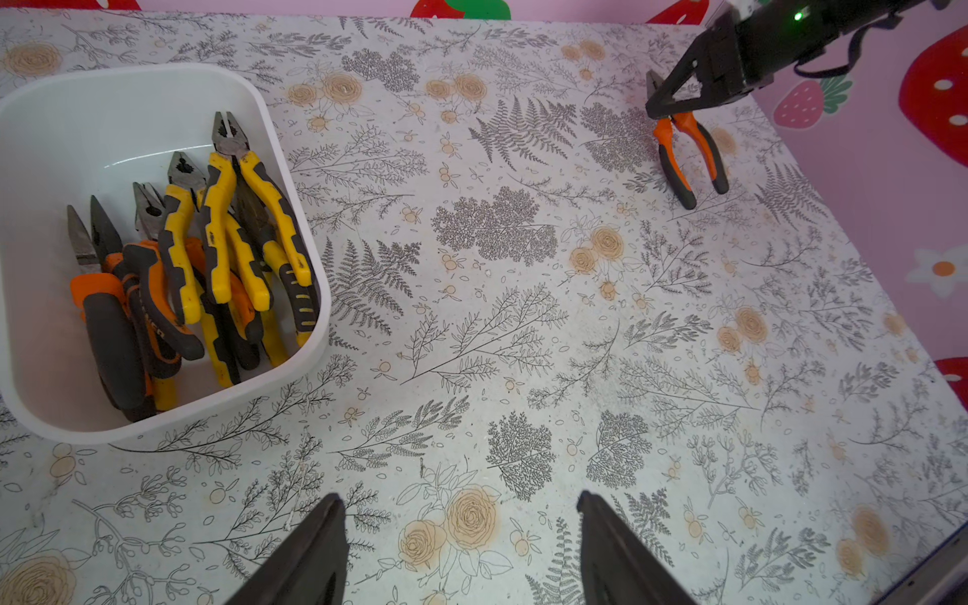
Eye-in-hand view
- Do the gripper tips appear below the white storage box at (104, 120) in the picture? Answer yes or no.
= Yes.
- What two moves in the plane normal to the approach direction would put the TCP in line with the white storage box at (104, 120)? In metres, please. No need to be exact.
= 0.27 to the left / 0.10 up
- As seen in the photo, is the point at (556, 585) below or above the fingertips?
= Below.
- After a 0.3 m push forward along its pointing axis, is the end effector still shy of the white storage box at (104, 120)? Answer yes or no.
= No.
